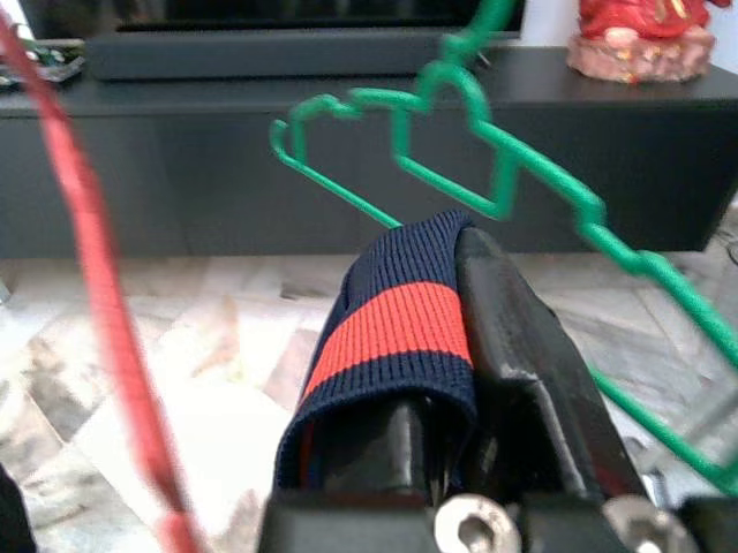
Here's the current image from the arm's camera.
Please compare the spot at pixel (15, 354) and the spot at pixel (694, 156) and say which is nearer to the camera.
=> Looks like the spot at pixel (694, 156).
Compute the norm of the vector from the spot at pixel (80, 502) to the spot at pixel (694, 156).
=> My estimate is 132.6 centimeters.
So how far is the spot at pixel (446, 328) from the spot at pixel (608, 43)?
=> Somewhere around 106.9 centimeters.
